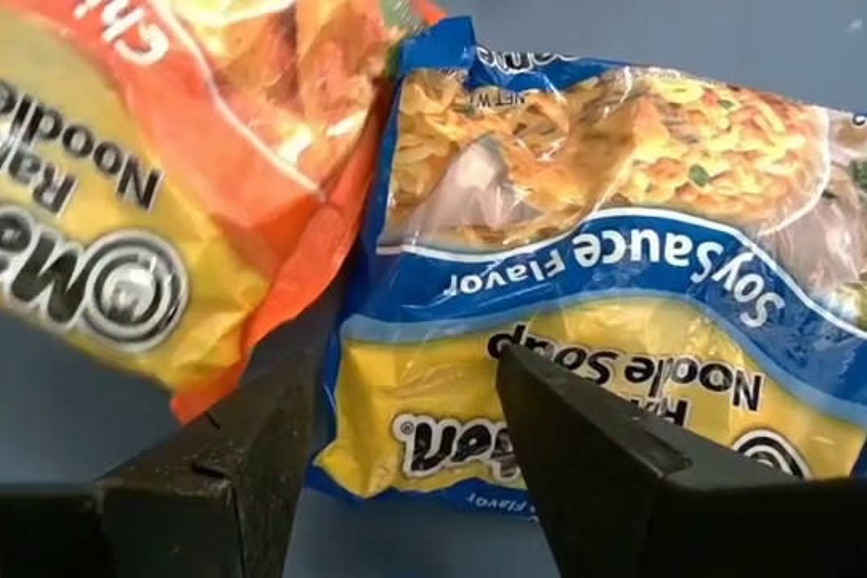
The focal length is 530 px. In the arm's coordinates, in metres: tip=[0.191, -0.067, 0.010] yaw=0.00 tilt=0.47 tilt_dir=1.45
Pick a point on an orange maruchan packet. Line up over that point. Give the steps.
Orange maruchan packet: at (101, 191)
Where the gripper would land: (420, 375)
Offset right in the image ≈ -0.063 m
Offset up in the image ≈ 0.035 m
Image right, in the arm's axes = (cos(yaw), sin(yaw)) = (cos(0.00), sin(0.00)) = (1.000, 0.000)
Image up, in the arm's axes = (-sin(yaw), cos(yaw)) = (0.000, 1.000)
Move = offset right × image right + offset up × image up = -0.063 × (1.000, 0.000) + 0.035 × (0.000, 1.000) = (-0.063, 0.035) m
New position = tip + move = (0.191, -0.067) + (-0.063, 0.035) = (0.128, -0.032) m
Distance to move = √((-0.063)² + 0.035²) = 0.072 m
Already lined up (within 0.02 m)? 0.072 ≥ 0.02, so no
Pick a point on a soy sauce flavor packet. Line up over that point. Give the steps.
Soy sauce flavor packet: at (615, 289)
Where the gripper would land: (420, 375)
Offset right in the image ≈ 0.037 m
Offset up in the image ≈ 0.017 m
Image right, in the arm's axes = (cos(yaw), sin(yaw)) = (cos(0.00), sin(0.00)) = (1.000, 0.000)
Image up, in the arm's axes = (-sin(yaw), cos(yaw)) = (0.000, 1.000)
Move = offset right × image right + offset up × image up = 0.037 × (1.000, 0.000) + 0.017 × (0.000, 1.000) = (0.037, 0.017) m
New position = tip + move = (0.191, -0.067) + (0.037, 0.017) = (0.228, -0.050) m
Distance to move = √(0.037² + 0.017²) = 0.041 m
Already lined up (within 0.02 m)? 0.041 ≥ 0.02, so no
